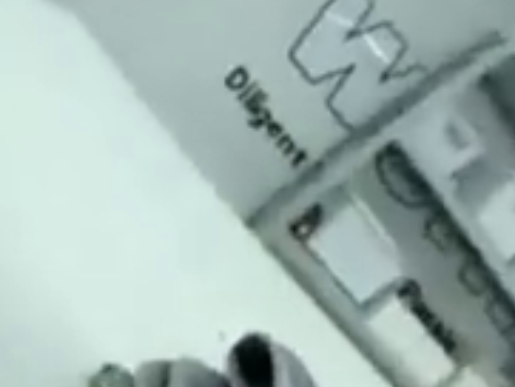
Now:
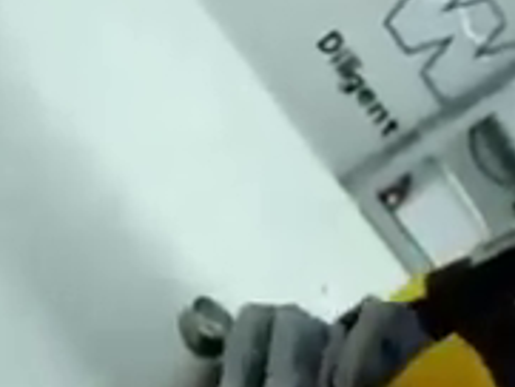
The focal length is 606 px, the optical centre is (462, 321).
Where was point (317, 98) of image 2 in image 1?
[226, 134]
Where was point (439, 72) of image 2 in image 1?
[343, 100]
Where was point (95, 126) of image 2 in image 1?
[9, 218]
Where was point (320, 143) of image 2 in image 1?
[226, 185]
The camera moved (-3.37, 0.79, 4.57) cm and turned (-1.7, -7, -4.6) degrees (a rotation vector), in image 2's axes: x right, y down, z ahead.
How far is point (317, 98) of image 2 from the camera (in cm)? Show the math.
In image 1: (226, 134)
Lens distortion: too large to triangulate
Depth by eye ≈ 242.4 cm
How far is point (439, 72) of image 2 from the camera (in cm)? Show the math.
In image 1: (343, 100)
Lens distortion: too large to triangulate
Depth by eye ≈ 249.6 cm
